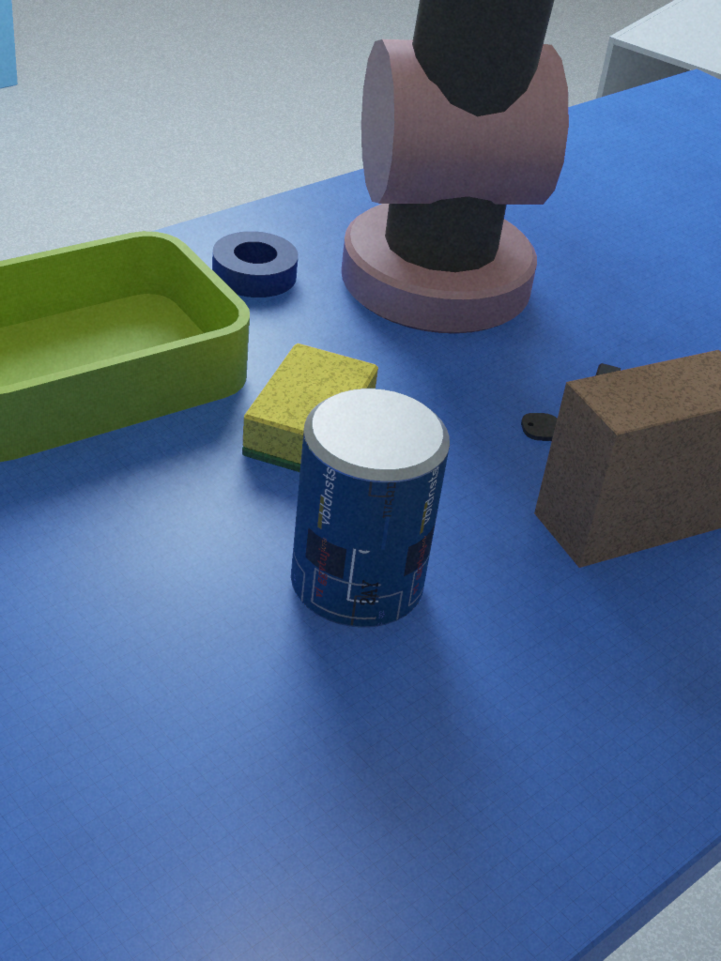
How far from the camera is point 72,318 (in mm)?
896

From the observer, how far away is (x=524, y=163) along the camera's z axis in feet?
2.86

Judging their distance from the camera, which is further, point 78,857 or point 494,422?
point 494,422

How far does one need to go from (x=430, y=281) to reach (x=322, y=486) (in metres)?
0.31

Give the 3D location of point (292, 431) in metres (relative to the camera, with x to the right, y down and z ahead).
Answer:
(-0.041, -0.029, 0.780)

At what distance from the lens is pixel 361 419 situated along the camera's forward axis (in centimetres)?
66.3

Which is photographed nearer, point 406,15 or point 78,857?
point 78,857

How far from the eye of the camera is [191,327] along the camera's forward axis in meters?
0.90

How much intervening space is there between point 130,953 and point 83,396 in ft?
1.15

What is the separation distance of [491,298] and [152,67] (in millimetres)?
2486

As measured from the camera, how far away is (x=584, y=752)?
652 millimetres

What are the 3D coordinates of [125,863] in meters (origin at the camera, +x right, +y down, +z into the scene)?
(-0.104, 0.169, 0.578)

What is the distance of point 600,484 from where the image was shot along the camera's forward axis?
718mm

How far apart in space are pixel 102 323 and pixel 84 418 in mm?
125

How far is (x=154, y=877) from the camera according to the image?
57.4 cm

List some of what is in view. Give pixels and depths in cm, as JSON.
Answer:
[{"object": "box", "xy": [635, 459], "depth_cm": 71.4}]

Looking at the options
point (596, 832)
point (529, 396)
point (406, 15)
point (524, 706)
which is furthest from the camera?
point (406, 15)

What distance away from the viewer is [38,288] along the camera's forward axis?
878 mm
